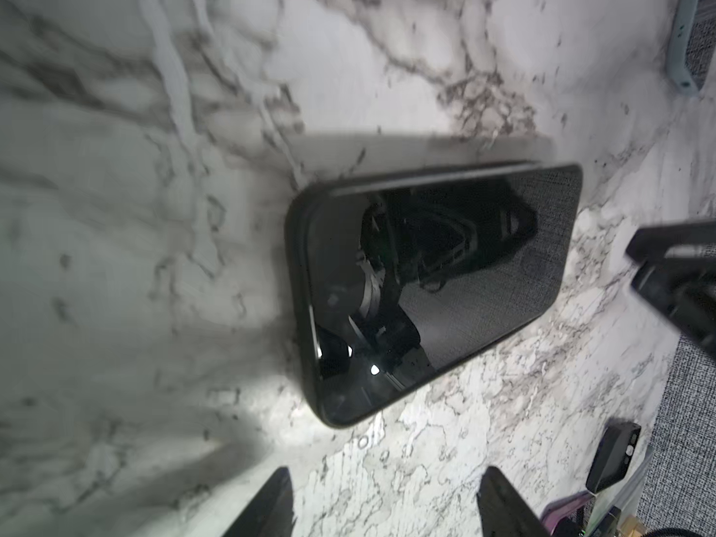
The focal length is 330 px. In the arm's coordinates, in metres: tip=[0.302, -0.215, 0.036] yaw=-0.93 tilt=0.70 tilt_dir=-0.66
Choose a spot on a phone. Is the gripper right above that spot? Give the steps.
Phone: at (427, 259)
Where the gripper would land: (326, 432)
Error right in the image ≈ 0.035 m
Error up in the image ≈ 0.056 m
Image right, in the arm's axes = (cos(yaw), sin(yaw)) = (cos(-0.93), sin(-0.93)) = (0.598, -0.802)
Image up, in the arm's axes = (-sin(yaw), cos(yaw)) = (0.802, 0.598)
Move = error right · image right + error up · image up = 0.035 · (0.598, -0.802) + 0.056 · (0.802, 0.598) = (0.066, 0.005) m
New position = tip + move = (0.302, -0.215) + (0.066, 0.005) = (0.368, -0.210) m
Length of the move = √(0.066² + 0.005²) = 0.066 m
Lined up (within 0.02 m)? 0.066 ≥ 0.02, so no
